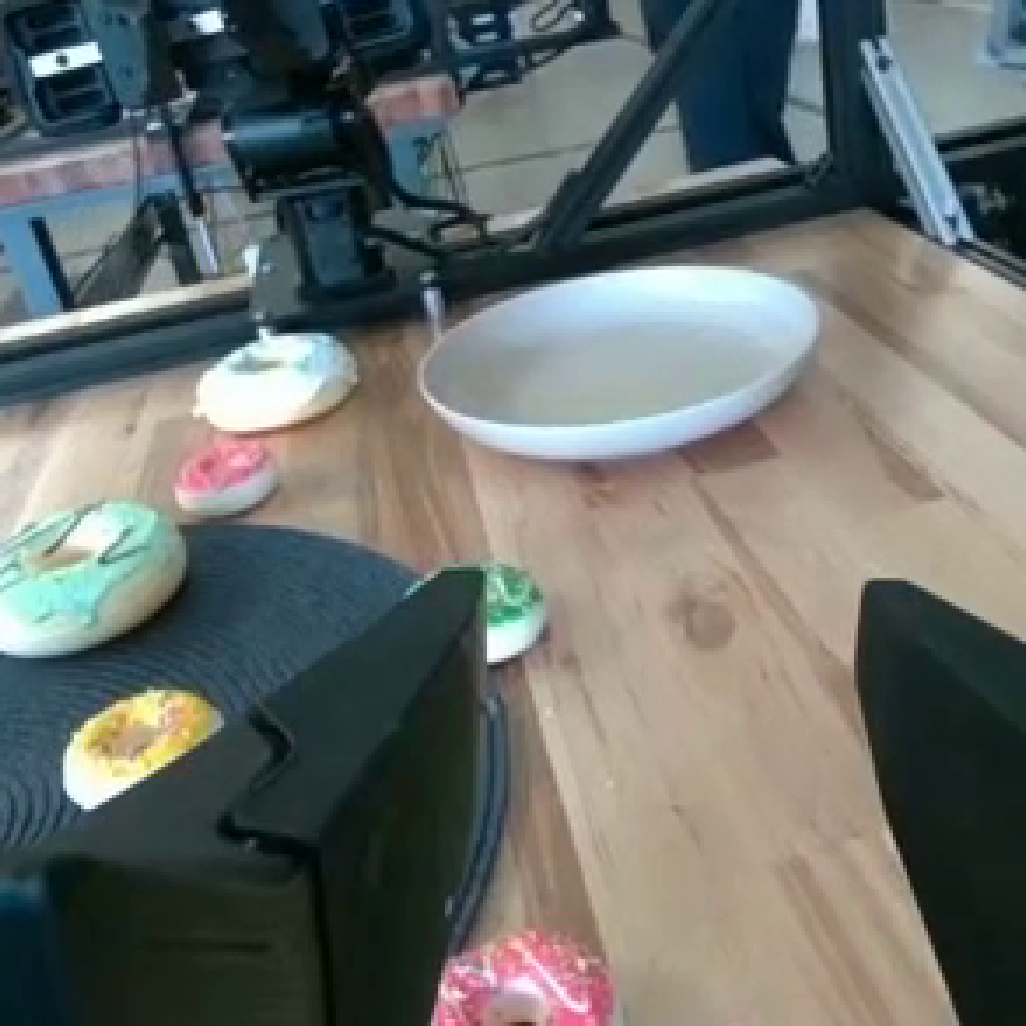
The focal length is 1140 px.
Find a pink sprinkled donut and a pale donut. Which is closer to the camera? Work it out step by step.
Pink sprinkled donut: pixel (229, 477), depth ≈ 53.1 cm
Pale donut: pixel (82, 572), depth ≈ 44.2 cm
Compare the depths: 44.2 < 53.1
Closer to the camera: pale donut
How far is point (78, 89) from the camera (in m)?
0.523
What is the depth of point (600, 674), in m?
0.376
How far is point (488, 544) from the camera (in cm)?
46.3
